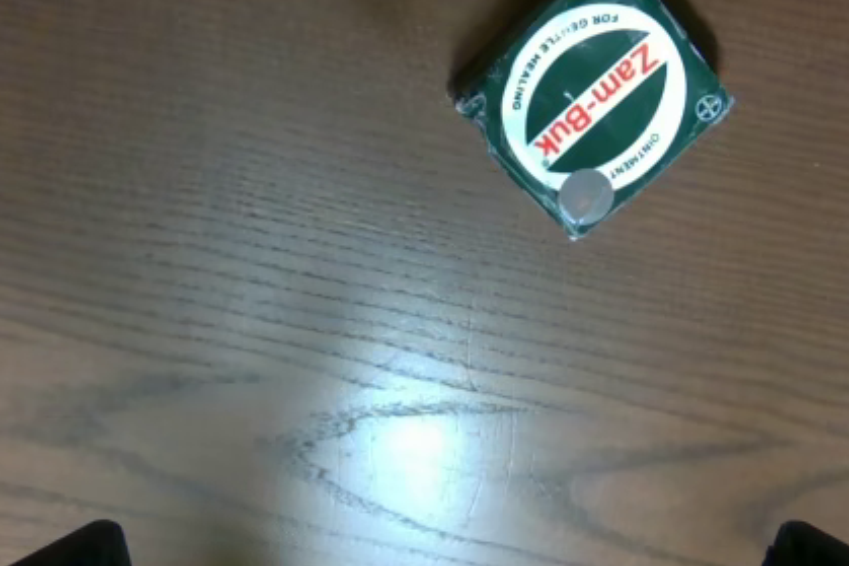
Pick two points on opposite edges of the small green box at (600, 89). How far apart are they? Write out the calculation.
Real size ≈ 6.4 cm
Edge pixels: (507, 171), (676, 23)
Size in the image = √((676 - 507)² + (171 - 23)²) = 225 px
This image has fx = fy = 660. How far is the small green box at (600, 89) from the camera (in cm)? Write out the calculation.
Distance = focal length · real size / size in the image = 660 · 6.4 / 225 = 18.8 cm
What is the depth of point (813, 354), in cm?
26.5
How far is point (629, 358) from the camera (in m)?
0.263
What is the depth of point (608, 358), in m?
0.263
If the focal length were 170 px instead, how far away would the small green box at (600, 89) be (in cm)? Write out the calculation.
Distance = focal length · real size / size in the image = 170 · 6.4 / 225 = 4.8 cm
